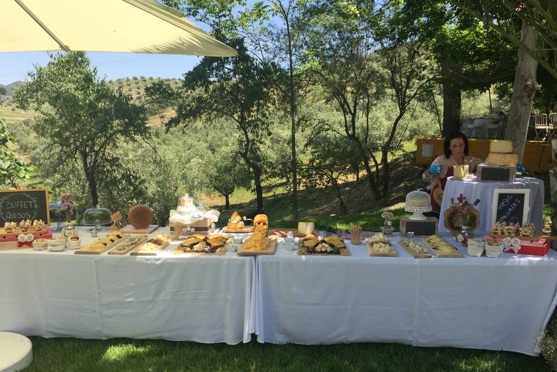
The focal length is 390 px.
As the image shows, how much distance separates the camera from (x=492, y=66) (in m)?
8.29

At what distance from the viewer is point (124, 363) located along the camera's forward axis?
2.68 m

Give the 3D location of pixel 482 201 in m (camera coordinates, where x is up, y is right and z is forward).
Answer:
(-0.13, 1.72, 3.30)

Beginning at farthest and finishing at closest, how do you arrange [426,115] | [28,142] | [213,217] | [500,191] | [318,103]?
[426,115]
[28,142]
[318,103]
[213,217]
[500,191]

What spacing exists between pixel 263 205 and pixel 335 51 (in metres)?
5.34

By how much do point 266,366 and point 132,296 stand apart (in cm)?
113

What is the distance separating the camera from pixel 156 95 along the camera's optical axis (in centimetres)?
1054

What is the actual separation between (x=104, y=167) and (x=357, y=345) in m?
9.49

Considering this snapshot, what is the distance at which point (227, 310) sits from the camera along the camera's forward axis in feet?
9.33

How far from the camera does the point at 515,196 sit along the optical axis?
2873 mm

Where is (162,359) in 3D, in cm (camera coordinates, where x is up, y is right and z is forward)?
(-121, -81, 270)

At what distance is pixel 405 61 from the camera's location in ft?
32.6

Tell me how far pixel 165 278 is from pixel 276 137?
32.5ft

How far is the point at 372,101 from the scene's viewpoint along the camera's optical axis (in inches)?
418

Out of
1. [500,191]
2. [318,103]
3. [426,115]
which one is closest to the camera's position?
[500,191]

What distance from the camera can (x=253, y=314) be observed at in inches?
110

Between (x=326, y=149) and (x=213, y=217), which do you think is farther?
(x=326, y=149)

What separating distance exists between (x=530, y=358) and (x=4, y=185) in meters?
6.54

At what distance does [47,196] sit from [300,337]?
7.77 ft

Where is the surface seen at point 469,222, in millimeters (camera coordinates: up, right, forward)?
(-269, 1431, 2921)

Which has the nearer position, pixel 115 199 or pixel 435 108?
pixel 115 199

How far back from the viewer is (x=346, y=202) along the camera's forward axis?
40.0 feet

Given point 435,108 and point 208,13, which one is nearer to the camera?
point 208,13
